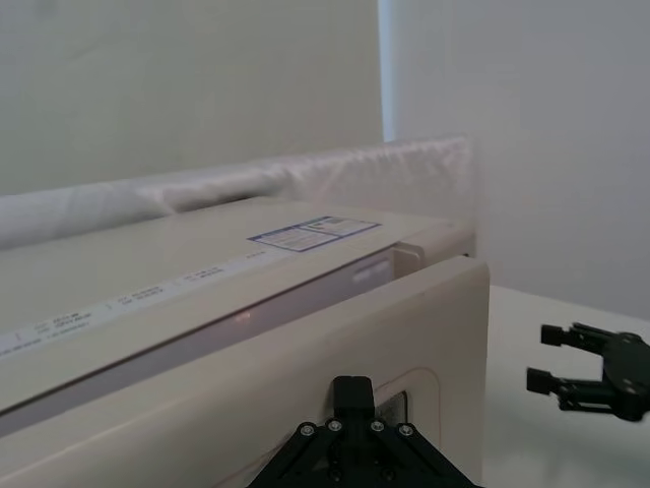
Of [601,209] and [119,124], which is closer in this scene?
[119,124]

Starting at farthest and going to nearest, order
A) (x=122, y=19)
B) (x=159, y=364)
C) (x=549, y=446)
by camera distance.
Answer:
(x=122, y=19) > (x=549, y=446) > (x=159, y=364)

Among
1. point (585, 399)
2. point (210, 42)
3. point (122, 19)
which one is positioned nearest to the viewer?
point (585, 399)

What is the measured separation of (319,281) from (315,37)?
25.23 inches

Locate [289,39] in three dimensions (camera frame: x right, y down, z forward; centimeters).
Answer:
(-6.6, -35.3, 69.0)

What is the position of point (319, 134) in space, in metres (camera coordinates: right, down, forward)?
(-0.017, -0.212, 0.781)

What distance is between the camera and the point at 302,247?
0.286 m

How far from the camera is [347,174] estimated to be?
0.655 meters

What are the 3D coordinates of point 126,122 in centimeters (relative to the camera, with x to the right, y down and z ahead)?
(-26.1, -15.8, 51.8)

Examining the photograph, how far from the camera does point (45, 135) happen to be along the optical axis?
454mm

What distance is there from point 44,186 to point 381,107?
690 mm

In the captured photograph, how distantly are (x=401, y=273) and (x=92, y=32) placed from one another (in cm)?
47.0

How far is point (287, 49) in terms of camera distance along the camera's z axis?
690 mm

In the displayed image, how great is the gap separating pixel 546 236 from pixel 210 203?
0.707 metres

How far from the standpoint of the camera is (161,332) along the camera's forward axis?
0.178 m

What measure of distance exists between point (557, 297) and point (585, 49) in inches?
19.29

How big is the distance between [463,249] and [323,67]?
57.5 centimetres

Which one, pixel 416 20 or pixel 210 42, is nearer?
pixel 210 42

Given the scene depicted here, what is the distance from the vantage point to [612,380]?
0.288 m

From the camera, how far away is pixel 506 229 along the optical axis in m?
0.902

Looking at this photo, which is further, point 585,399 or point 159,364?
point 585,399

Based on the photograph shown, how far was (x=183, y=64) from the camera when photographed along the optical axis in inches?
22.07

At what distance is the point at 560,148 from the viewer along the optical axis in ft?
2.584
